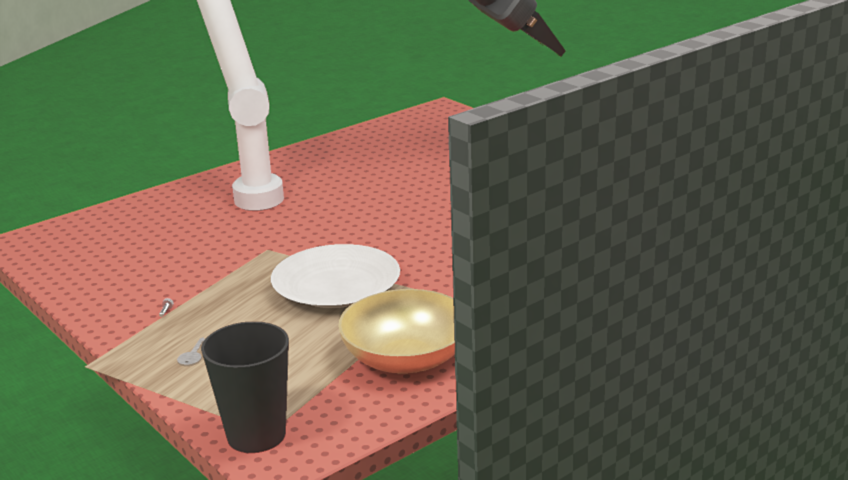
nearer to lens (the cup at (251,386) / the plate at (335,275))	The cup
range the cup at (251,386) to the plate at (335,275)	0.40 m
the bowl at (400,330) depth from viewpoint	1.38 m
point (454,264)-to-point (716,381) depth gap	0.21 m
